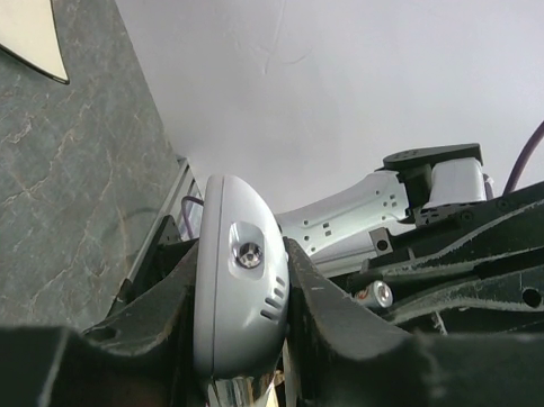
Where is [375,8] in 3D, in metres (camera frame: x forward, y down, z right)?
(0.703, -0.313, 0.166)

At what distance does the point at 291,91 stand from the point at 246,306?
70.6cm

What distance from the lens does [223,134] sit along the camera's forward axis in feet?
2.578

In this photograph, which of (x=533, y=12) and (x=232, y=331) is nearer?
(x=232, y=331)

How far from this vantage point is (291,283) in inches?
4.19

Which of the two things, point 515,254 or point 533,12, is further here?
point 533,12

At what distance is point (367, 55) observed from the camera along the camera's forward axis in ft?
2.417

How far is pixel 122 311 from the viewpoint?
0.088 m

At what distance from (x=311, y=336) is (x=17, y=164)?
0.329 metres

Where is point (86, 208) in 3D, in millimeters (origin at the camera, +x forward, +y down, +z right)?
(417, 5, -179)

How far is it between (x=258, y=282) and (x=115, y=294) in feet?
1.259

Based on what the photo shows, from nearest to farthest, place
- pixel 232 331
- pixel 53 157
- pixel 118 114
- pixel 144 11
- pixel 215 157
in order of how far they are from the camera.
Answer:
pixel 232 331
pixel 53 157
pixel 118 114
pixel 144 11
pixel 215 157

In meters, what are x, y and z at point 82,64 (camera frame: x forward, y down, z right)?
(0.485, -0.157, -0.214)

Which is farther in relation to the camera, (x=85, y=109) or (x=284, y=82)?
(x=284, y=82)

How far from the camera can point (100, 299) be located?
0.403 metres

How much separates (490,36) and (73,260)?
71.3 centimetres

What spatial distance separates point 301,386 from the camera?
0.280 ft

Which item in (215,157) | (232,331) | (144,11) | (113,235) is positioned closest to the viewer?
(232,331)

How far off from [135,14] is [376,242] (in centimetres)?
60.4

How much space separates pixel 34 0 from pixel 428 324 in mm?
419

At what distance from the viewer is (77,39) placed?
19.08 inches

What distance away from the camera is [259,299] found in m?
0.086

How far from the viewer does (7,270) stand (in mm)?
293
